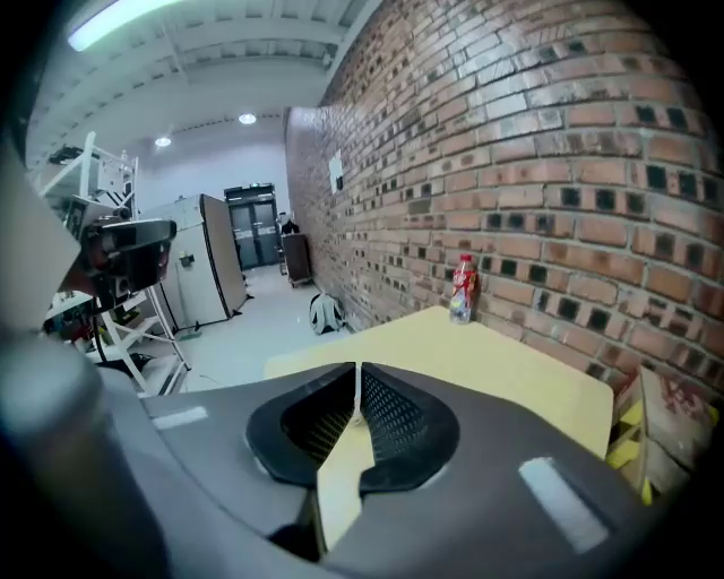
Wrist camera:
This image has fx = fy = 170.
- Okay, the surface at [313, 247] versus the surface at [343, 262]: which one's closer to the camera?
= surface at [343, 262]
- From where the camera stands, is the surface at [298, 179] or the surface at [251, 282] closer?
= surface at [298, 179]
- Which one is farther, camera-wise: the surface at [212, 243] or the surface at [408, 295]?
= surface at [212, 243]
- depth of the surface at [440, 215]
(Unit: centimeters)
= 51
